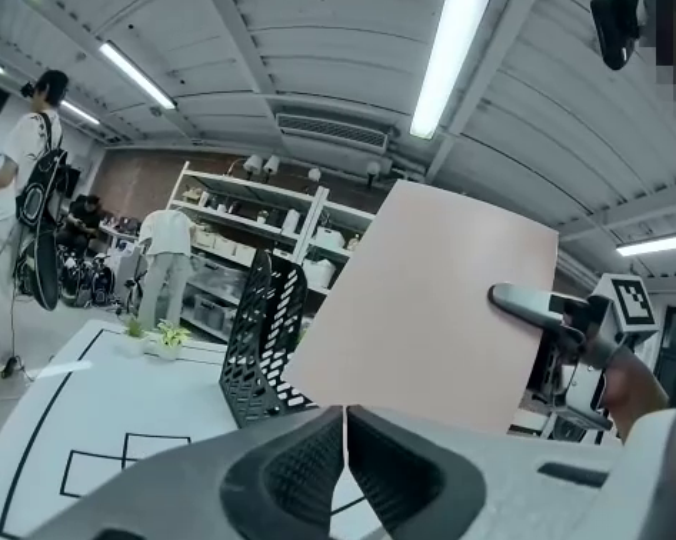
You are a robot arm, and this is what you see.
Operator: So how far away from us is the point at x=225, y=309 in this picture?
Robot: 221.2 centimetres
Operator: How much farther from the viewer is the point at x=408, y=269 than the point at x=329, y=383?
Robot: 3.6 centimetres
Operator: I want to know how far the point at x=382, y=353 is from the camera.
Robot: 20.3 centimetres
